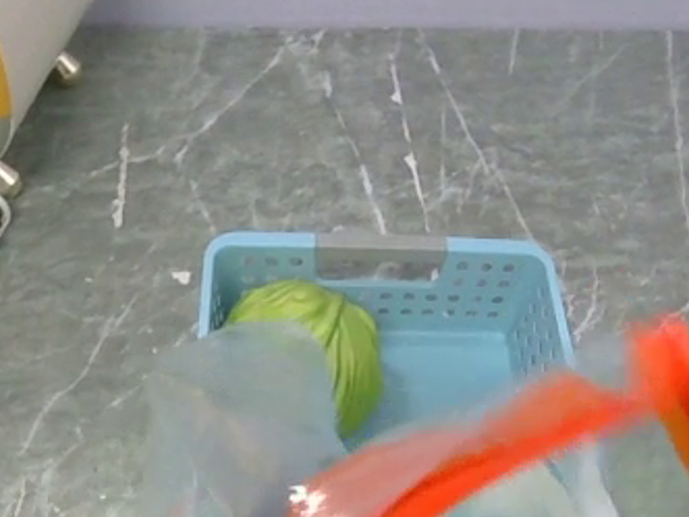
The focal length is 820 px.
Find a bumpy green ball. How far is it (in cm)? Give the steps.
Pixel: (343, 324)
Edge pixels: (264, 286), (379, 397)
Size in the image = √((379 − 264)² + (397 − 286)²) = 160 px
Physical size ≈ 9.1 cm
Distance = focal length × physical size / size in the image = 820 × 9.1 / 160 = 46.6 cm
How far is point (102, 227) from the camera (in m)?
0.578
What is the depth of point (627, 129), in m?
0.683
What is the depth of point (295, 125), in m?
0.647
